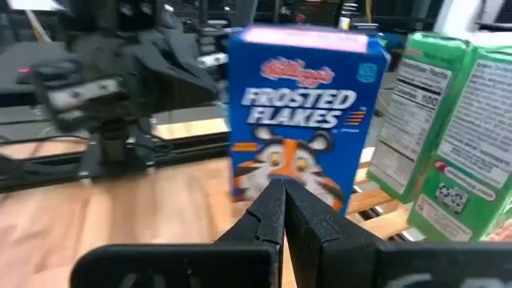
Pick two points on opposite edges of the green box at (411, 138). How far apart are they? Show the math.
True size ≈ 12.0 cm
Edges: (394, 197), (441, 35)
Apparent size = √((441 − 394)² + (197 − 35)²) = 169 px
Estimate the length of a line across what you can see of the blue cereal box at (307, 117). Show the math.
True size ≈ 7.1 cm
Edges: (229, 107), (368, 125)
Apparent size = √((368 − 229)² + (125 − 107)²) = 140 px
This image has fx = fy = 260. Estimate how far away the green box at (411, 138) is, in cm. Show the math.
Distance = focal length × true size ÷ apparent size = 260 × 12.0 ÷ 169 = 18.5 cm
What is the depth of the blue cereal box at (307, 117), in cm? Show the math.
Distance = focal length × true size ÷ apparent size = 260 × 7.1 ÷ 140 = 13.2 cm
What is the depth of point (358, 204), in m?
0.207
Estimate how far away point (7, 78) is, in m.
0.726
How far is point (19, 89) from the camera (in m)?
0.684
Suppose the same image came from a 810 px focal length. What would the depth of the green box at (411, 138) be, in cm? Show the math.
Distance = focal length × true size ÷ apparent size = 810 × 12.0 ÷ 169 = 57.5 cm
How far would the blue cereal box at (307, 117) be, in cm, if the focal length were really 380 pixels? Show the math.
Distance = focal length × true size ÷ apparent size = 380 × 7.1 ÷ 140 = 19.3 cm
